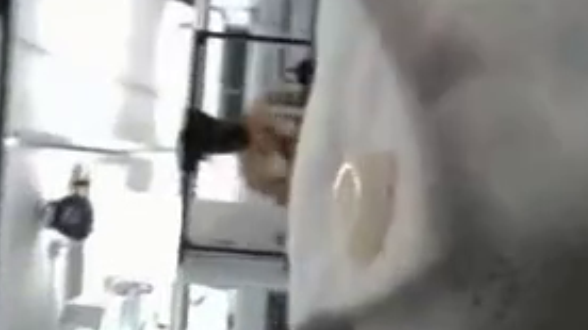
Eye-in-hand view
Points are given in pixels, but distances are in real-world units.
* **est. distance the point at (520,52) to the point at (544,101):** 0.5 centimeters
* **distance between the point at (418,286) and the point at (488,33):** 2.6 centimeters
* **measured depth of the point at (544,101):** 6.5 centimeters
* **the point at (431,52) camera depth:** 6.9 centimeters
